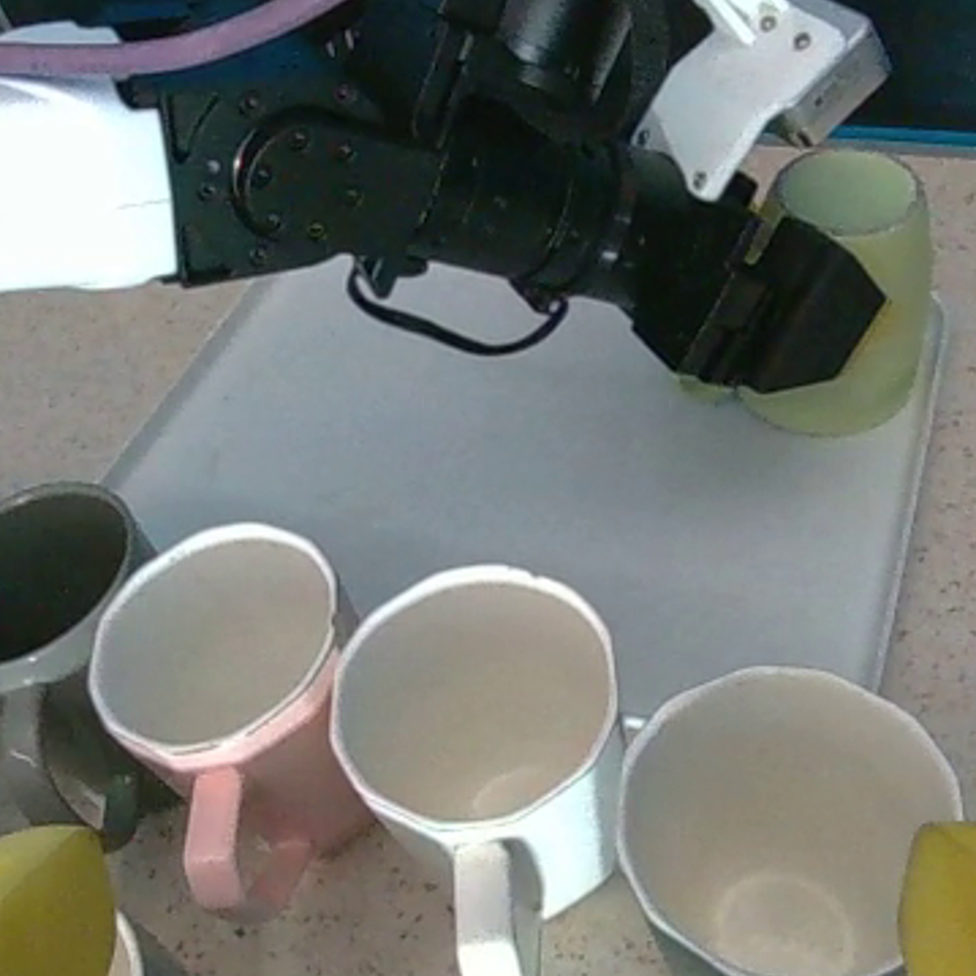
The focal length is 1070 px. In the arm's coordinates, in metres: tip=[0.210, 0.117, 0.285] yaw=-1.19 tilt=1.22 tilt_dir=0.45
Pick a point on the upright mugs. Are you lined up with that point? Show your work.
Upright mugs: at (485, 748)
Going straight down, the gripper lands: below the picture
Gap right in the picture ≈ -0.053 m
Gap up in the picture ≈ 0.153 m
Picture right, in the arm's axes = (cos(yaw), sin(yaw)) = (cos(-1.19), sin(-1.19)) = (0.372, -0.928)
Picture up, in the arm's axes = (-sin(yaw), cos(yaw)) = (0.928, 0.372)
Move = gap right × picture right + gap up × picture up = -0.053 × (0.372, -0.928) + 0.153 × (0.928, 0.372) = (0.122, 0.106) m
Goal = tip + move = (0.210, 0.117) + (0.122, 0.106) = (0.332, 0.223) m
Length of the move = √(0.122² + 0.106²) = 0.162 m
Lined up (within 0.02 m)? 0.162 ≥ 0.02, so no
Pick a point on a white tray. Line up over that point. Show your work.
White tray: at (512, 477)
Going straight down, the gripper lands: below the picture
Gap right in the picture ≈ -0.044 m
Gap up in the picture ≈ 0.304 m
Picture right, in the arm's axes = (cos(yaw), sin(yaw)) = (cos(-1.19), sin(-1.19)) = (0.372, -0.928)
Picture up, in the arm's axes = (-sin(yaw), cos(yaw)) = (0.928, 0.372)
Move = gap right × picture right + gap up × picture up = -0.044 × (0.372, -0.928) + 0.304 × (0.928, 0.372) = (0.266, 0.154) m
Goal = tip + move = (0.210, 0.117) + (0.266, 0.154) = (0.476, 0.271) m
Length of the move = √(0.266² + 0.154²) = 0.307 m
Lined up before the move (within 0.02 m)? 0.307 ≥ 0.02, so no
